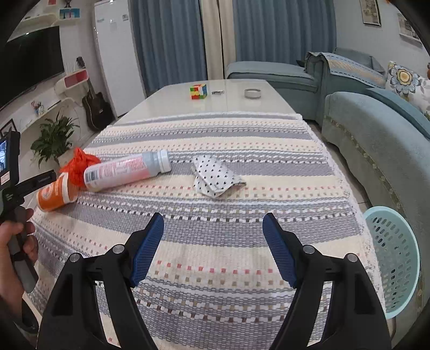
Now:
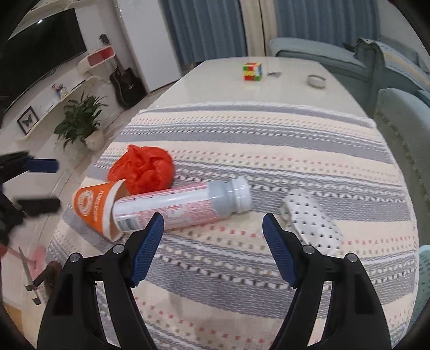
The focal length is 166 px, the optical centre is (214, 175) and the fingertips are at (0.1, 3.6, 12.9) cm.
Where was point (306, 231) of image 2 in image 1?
[207, 176]
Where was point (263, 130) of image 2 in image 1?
[194, 130]
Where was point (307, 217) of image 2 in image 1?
[208, 167]
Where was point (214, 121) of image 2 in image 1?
[160, 128]
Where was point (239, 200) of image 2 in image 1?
[161, 163]
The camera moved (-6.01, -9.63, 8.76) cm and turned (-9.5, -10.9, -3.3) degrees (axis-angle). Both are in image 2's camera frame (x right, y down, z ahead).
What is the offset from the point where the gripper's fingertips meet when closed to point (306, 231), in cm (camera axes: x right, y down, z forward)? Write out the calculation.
Match in image 1: (207, 176)
Lens distortion: too large to triangulate
Depth: about 14.5 cm
Right of the camera: about 9.4 cm
Down from the camera: about 5.8 cm
Offset = (right, down, depth) - fingertips = (9.4, 5.8, 14.5) - (0.1, 3.6, 12.9) = (9.3, 2.2, 1.6) cm
Between the fingers? no
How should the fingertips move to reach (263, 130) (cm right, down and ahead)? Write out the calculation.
Match in image 1: (194, 130)
Lens distortion: too large to triangulate
Depth: about 30.0 cm
Right of the camera: about 9.3 cm
Down from the camera: about -8.6 cm
Offset = (right, down, depth) - fingertips = (9.3, -8.6, 30.0) - (0.1, 3.6, 12.9) = (9.2, -12.2, 17.1) cm
Between the fingers? no
